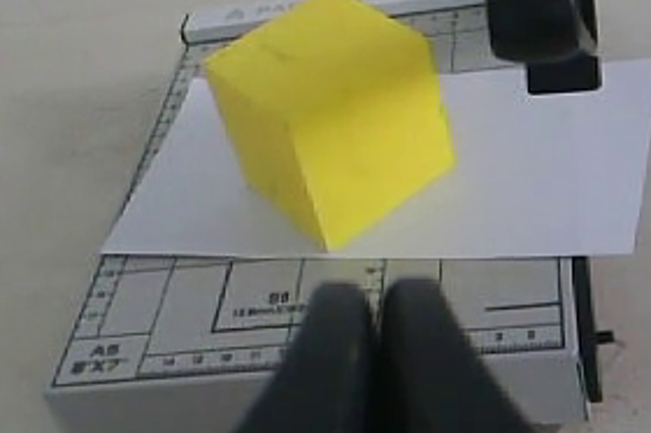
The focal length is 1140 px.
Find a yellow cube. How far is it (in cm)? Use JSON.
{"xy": [328, 91], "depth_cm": 39.0}
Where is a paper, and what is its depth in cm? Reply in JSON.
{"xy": [547, 180], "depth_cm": 42.0}
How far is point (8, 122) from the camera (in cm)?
61.1
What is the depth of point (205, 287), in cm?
41.3
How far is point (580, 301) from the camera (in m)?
0.370
